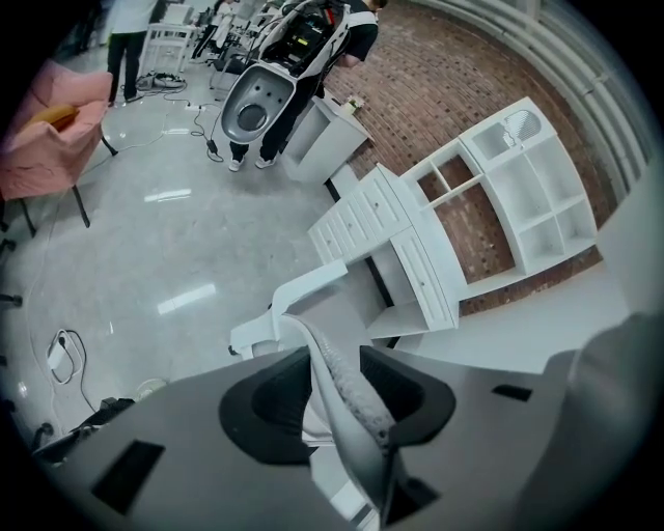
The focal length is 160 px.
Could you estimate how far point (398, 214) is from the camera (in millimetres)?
756

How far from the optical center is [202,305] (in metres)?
0.617

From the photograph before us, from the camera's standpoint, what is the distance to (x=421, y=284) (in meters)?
0.762

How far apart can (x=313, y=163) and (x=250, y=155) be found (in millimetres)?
571

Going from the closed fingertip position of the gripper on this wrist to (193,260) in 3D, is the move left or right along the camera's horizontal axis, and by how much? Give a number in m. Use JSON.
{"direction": "left", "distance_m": 0.730}

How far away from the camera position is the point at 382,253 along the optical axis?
4.976ft

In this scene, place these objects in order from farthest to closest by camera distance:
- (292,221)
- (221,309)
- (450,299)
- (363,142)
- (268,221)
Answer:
(363,142) > (292,221) > (268,221) > (450,299) > (221,309)

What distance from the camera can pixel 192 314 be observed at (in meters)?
0.572

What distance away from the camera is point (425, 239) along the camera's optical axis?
2.544 ft

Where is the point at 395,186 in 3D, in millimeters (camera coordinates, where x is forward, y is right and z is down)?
(787, 343, -462)

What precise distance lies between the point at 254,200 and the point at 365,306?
49.32 inches

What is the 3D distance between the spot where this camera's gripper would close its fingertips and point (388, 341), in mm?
1549

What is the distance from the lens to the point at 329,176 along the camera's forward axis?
152.8 centimetres

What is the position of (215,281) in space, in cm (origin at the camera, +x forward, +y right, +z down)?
(69.3, -61.1, 6.6)

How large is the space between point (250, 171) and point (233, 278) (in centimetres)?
89.1

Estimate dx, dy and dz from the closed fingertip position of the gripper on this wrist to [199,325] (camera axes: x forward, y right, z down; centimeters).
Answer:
(46.8, -63.7, 21.1)

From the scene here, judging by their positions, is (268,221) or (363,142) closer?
(268,221)

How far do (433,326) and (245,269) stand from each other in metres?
1.106

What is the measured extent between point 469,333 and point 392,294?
795mm

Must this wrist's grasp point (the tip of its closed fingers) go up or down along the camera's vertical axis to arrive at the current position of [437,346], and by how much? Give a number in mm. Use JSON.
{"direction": "down", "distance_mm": 553}

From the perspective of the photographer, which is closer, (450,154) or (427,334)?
(450,154)

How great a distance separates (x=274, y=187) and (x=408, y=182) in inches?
41.90

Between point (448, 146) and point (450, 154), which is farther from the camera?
point (450, 154)

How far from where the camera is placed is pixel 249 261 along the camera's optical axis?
851 mm

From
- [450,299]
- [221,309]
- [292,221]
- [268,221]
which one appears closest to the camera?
[221,309]

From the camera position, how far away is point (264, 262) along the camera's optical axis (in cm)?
91.0

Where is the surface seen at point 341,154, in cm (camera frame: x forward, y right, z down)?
(126.7, 6.9, -106.6)
